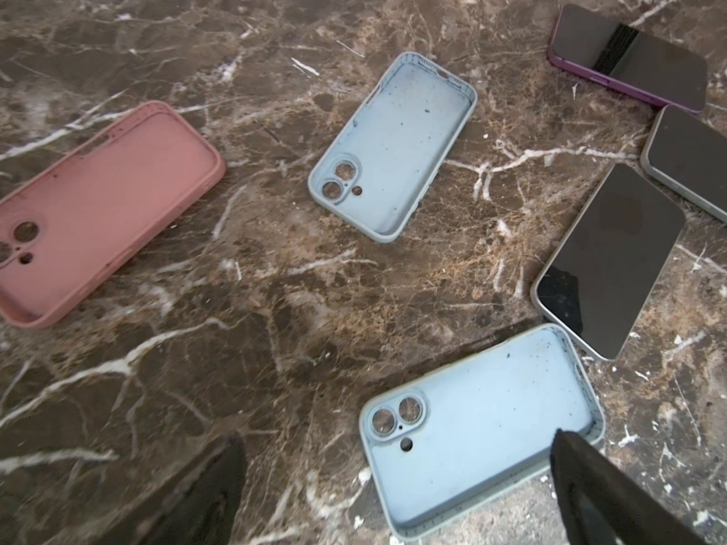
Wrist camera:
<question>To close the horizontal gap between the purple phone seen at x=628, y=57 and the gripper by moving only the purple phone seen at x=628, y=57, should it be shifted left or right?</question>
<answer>left</answer>
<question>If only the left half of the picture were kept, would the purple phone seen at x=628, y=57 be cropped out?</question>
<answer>yes</answer>
